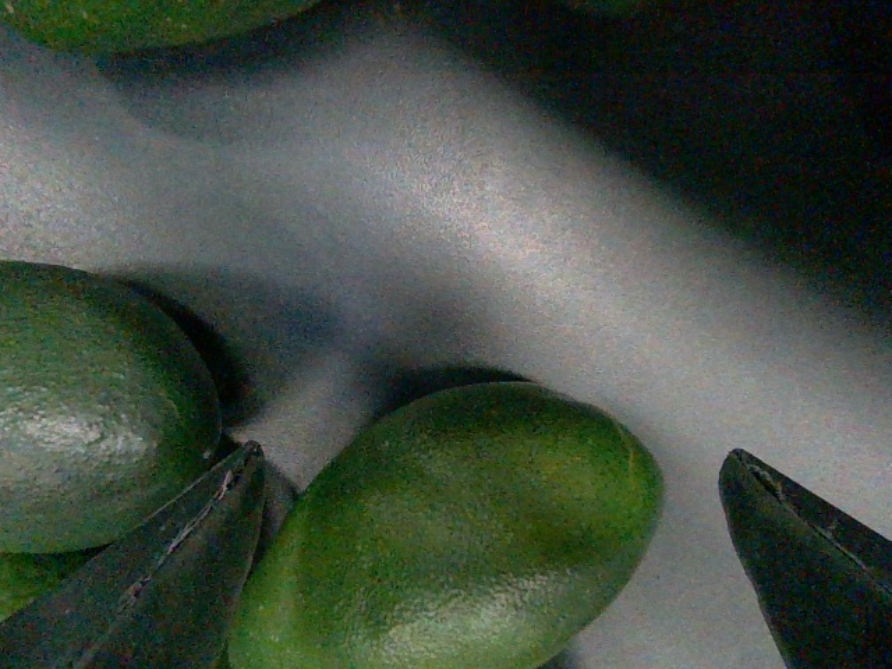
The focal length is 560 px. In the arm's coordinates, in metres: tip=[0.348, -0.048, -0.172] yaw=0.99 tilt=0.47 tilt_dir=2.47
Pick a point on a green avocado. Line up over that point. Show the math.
Green avocado: pixel (484, 519)
Spot straight below the gripper: (490, 465)
Offset right in the picture: about -0.001 m
Offset up in the picture: about -0.008 m
Picture right, in the arm's axes = (cos(yaw), sin(yaw)) = (cos(0.99), sin(0.99)) = (0.549, 0.836)
Picture up, in the arm's axes = (-sin(yaw), cos(yaw)) = (-0.836, 0.549)
Move = offset right * picture right + offset up * picture up = -0.001 * (0.549, 0.836) + (-0.008) * (-0.836, 0.549) = (0.006, -0.005) m
New position = tip + move = (0.348, -0.048) + (0.006, -0.005) = (0.354, -0.053) m
Distance to move = sqrt(0.006^2 + (-0.005)^2) = 0.008 m
Lined up already (within 0.02 m)? 0.008 < 0.02, so yes
